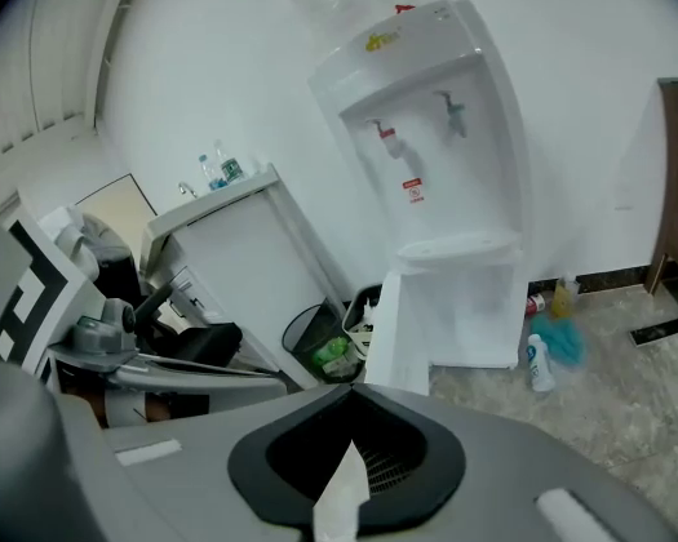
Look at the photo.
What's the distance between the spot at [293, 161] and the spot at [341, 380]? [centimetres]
roughly 83.6 cm
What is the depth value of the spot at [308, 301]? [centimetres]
roughly 84.8 cm
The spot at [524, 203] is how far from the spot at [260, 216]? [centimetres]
roughly 75.9 cm
